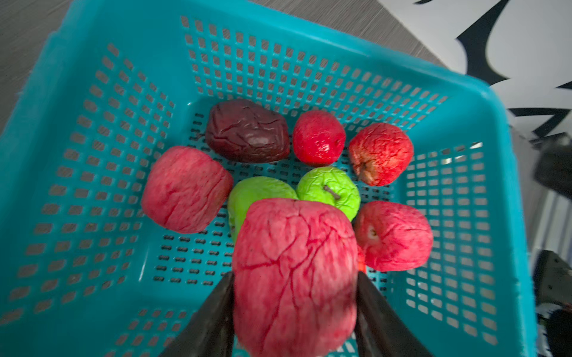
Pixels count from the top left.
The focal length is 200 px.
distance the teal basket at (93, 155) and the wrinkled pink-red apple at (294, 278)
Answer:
6.3 inches
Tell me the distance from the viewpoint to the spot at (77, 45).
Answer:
4.5 inches
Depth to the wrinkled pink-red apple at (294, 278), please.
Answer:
2.8 inches
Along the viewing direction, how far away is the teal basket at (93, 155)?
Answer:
5.4 inches
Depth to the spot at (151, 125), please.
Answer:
7.3 inches
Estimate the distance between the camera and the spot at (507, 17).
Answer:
12.2 inches
